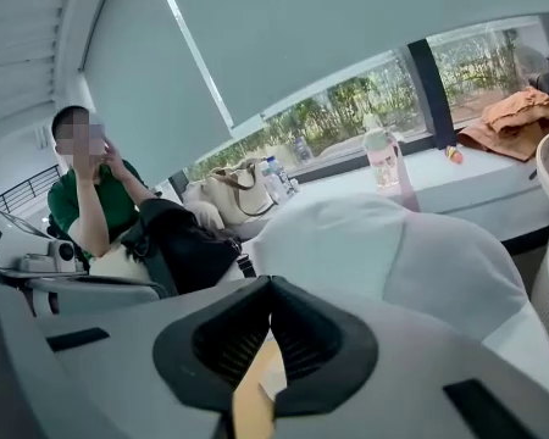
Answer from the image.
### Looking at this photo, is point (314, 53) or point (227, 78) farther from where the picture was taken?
My answer is point (227, 78).

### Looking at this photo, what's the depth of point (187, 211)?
That's 20.6 inches.

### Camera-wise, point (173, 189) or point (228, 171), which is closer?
Point (228, 171) sits closer.

